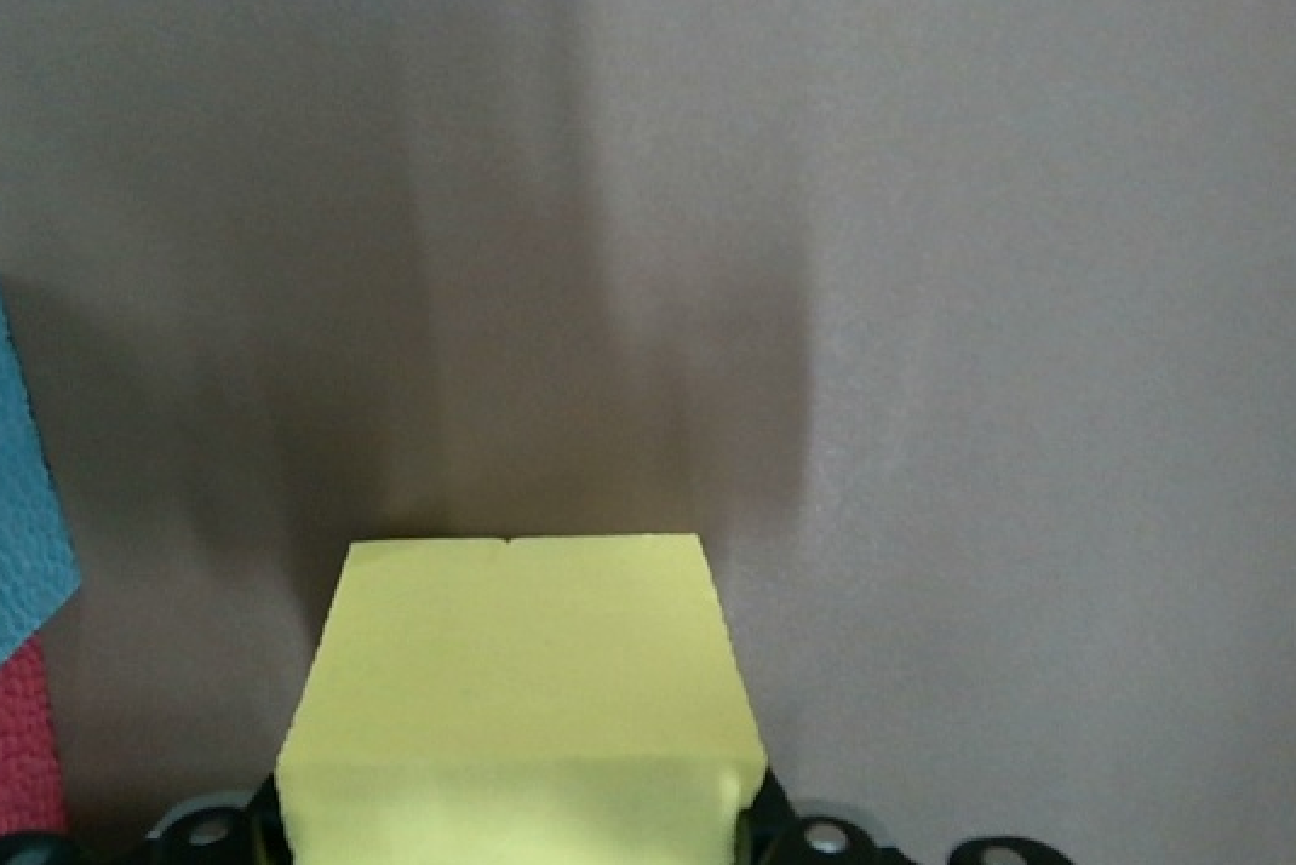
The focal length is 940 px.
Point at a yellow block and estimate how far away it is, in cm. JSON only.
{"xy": [522, 764], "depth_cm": 10.9}
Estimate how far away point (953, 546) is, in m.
0.171
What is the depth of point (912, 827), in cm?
19.3
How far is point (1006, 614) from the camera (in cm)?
17.6
